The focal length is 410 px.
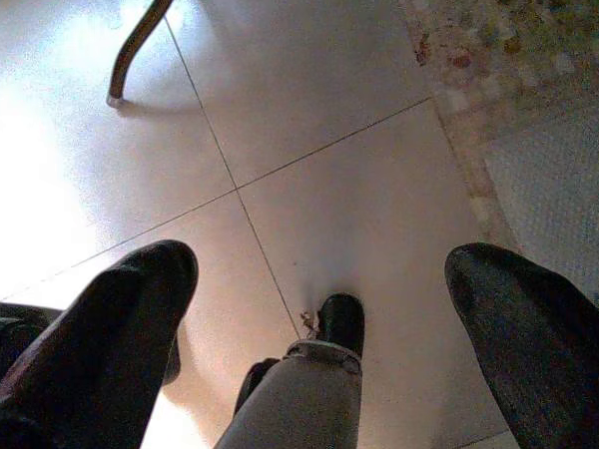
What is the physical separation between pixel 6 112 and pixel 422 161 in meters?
0.695

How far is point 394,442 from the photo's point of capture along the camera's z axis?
2.020 ft

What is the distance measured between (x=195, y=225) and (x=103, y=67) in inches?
11.99

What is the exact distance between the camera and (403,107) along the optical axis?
620 mm

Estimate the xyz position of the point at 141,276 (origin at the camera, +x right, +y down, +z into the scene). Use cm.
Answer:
(-3.0, 1.0, 7.6)

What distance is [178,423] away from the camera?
0.649 m

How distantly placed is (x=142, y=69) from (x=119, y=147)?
0.432 feet

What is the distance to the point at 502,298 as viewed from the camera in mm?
79

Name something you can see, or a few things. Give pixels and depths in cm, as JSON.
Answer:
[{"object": "table leg", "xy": [139, 44], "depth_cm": 56.1}, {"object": "tiled floor", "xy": [355, 189], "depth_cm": 62.3}]

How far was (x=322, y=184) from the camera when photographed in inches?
24.68

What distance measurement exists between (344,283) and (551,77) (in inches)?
16.84

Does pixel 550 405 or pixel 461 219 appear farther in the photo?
pixel 461 219

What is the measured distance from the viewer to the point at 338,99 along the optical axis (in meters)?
0.626

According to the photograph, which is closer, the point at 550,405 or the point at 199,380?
the point at 550,405

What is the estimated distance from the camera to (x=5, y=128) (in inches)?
26.77

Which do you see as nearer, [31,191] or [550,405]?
[550,405]

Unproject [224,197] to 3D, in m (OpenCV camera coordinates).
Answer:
(-0.119, -0.043, 0.640)

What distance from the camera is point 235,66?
63.6cm
